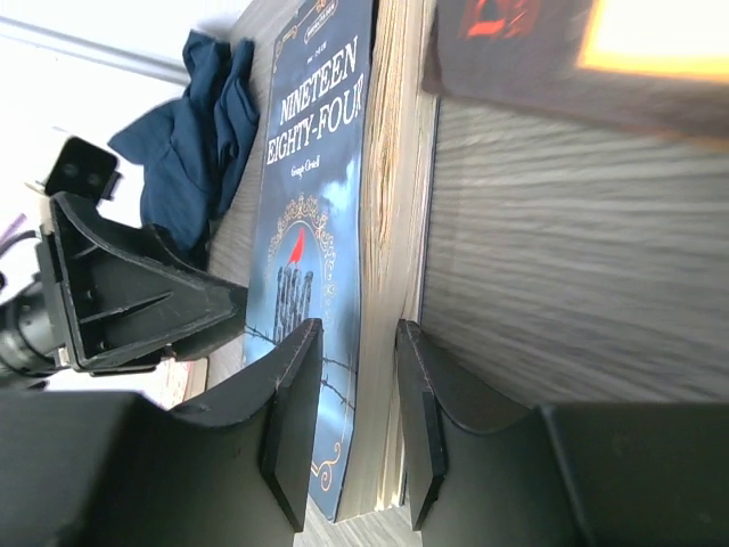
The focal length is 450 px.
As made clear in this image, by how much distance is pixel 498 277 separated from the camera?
122 millimetres

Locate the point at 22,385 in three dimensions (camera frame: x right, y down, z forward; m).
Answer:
(-0.224, 0.073, 0.287)

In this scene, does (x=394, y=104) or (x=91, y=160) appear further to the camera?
(x=91, y=160)

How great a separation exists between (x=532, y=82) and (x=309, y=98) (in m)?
0.13

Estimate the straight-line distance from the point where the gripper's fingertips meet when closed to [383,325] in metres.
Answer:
0.009

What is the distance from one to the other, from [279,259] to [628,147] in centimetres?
16.4

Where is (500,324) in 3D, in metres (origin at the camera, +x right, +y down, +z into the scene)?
(0.036, 0.014, 0.120)

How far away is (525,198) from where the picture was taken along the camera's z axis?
11.6cm

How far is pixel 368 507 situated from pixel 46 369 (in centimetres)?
24.4

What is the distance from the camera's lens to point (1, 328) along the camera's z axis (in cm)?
26.9

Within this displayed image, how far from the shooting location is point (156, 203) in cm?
42.9

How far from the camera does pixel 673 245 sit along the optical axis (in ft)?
0.28

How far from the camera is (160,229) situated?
323mm

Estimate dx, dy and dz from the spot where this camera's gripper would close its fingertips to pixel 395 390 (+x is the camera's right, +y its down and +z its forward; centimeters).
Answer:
(1.3, 2.2, 0.4)

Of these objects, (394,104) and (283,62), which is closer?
(394,104)

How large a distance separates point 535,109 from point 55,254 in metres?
0.26

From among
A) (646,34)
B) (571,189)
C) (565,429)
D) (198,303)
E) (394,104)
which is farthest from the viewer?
(198,303)

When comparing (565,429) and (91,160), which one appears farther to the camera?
(91,160)

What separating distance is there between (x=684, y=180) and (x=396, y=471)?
0.12 metres

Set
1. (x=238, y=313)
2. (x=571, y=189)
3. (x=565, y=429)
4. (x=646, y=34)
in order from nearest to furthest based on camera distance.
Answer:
(x=565, y=429), (x=646, y=34), (x=571, y=189), (x=238, y=313)

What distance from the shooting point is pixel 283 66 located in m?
0.25

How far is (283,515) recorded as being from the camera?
0.08 m

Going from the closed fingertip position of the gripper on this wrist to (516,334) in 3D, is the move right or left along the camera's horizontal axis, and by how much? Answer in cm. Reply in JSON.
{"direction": "right", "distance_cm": 4.2}

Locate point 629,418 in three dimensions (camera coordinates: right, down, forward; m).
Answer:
(0.020, 0.011, 0.034)

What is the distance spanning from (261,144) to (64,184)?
5.27 inches

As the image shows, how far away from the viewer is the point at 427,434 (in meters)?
0.08

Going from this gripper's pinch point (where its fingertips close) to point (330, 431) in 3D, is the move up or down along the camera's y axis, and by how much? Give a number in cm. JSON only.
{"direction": "down", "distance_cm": 3.7}
